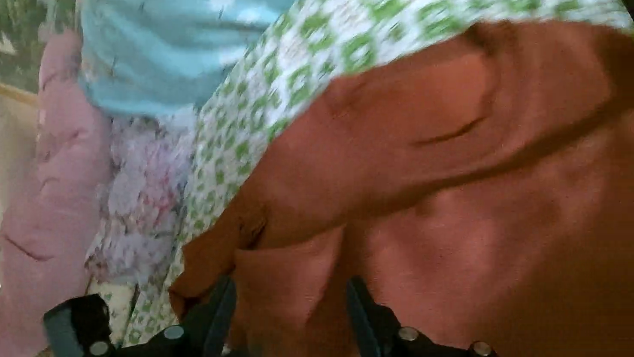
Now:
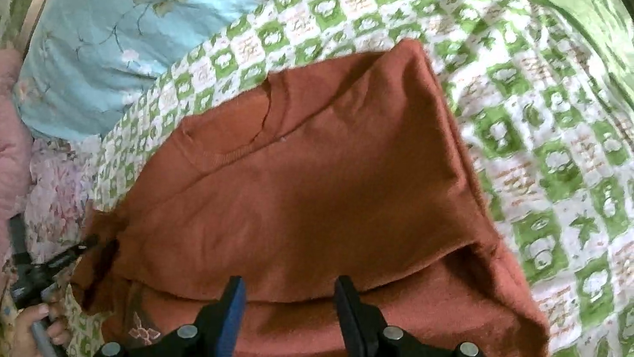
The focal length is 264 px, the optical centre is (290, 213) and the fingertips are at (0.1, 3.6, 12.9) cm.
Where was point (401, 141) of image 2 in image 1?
out of view
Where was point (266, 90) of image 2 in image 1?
[478, 47]
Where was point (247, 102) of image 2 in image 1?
[446, 64]
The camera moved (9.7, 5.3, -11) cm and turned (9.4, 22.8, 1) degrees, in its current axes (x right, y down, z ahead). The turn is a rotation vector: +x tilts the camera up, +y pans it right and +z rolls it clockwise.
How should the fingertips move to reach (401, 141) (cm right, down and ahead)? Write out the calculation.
In image 1: out of view, so can't triangulate
Estimated depth: about 17.9 cm
Right of the camera: about 8.3 cm
Down from the camera: about -5.3 cm
Offset = (right, down, depth) - fingertips = (8.3, -5.3, 17.9) - (0.1, 3.6, 12.9) = (8.2, -8.9, 5.0) cm
Between the fingers? no
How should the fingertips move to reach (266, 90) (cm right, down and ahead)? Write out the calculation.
In image 1: (478, 47)
Lens distortion: too large to triangulate
Estimated depth: about 28.5 cm
Right of the camera: about -2.8 cm
Down from the camera: about -14.5 cm
Offset = (right, down, depth) - fingertips = (-2.8, -14.5, 28.5) - (0.1, 3.6, 12.9) = (-2.9, -18.1, 15.6) cm
Between the fingers? no
